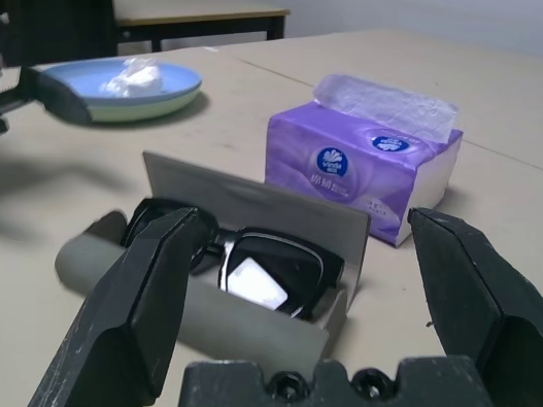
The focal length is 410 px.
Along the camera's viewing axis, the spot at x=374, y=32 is 118 centimetres out.
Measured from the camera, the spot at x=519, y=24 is 99 centimetres away.
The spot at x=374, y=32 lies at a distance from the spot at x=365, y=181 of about 105 centimetres.
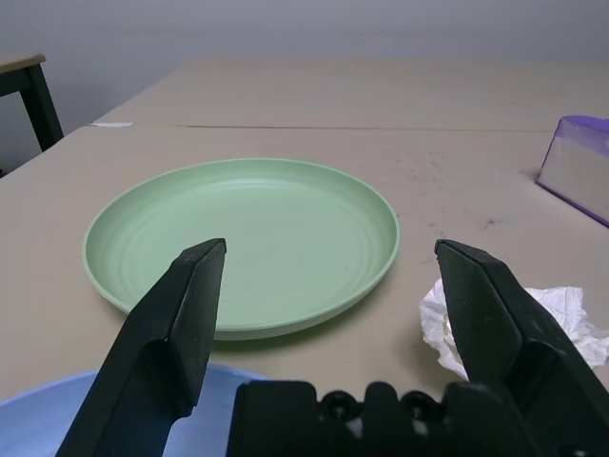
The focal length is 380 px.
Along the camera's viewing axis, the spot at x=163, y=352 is 8 centimetres out.
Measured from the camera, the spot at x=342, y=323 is 20 centimetres away.
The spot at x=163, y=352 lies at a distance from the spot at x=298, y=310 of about 13 centimetres.
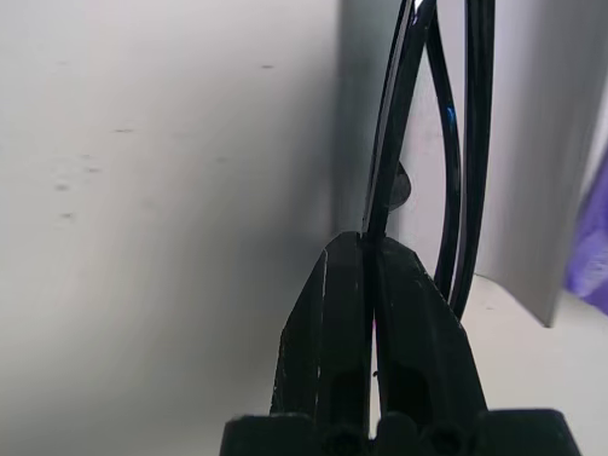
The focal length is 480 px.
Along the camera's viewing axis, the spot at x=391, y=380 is 8 centimetres out.
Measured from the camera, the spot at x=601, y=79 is 16 centimetres away.
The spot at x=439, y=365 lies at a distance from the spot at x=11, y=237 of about 16 centimetres.
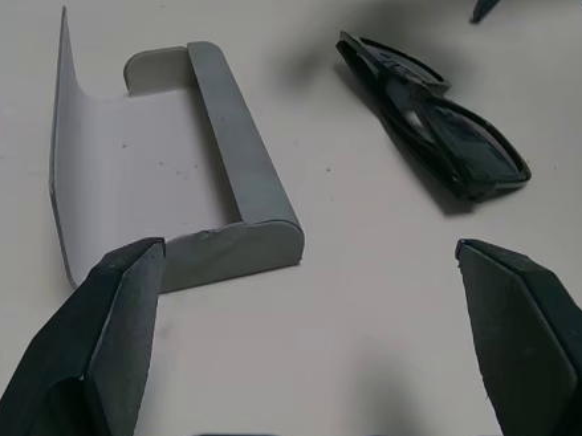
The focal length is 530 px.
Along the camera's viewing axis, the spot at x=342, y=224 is 22 centimetres out.
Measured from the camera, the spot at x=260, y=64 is 34 centimetres away.
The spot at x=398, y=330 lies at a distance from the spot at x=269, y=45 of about 24 centimetres.
